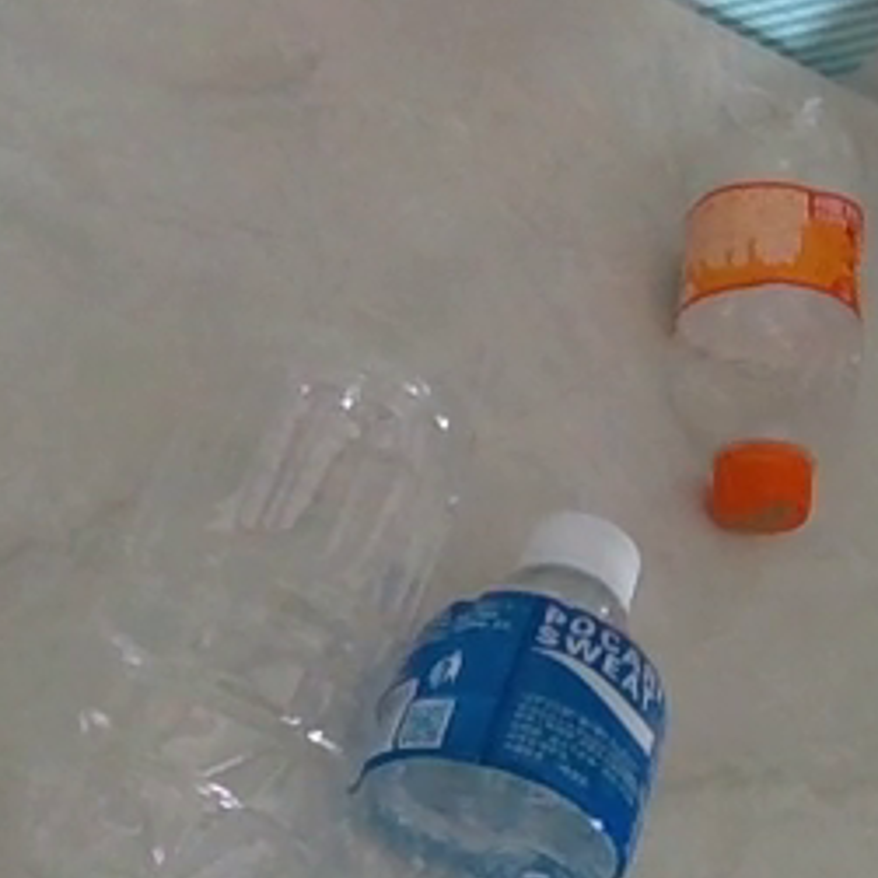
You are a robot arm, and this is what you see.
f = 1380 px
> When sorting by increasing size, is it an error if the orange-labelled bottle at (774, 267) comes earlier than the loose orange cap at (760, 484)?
Yes.
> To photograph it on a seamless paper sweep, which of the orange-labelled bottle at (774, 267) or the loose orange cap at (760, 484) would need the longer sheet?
The orange-labelled bottle.
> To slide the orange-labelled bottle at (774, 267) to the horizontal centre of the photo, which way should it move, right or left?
Left.
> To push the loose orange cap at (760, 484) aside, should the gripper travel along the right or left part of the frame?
Right.
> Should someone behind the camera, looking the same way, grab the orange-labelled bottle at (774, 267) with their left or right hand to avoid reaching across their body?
Right.
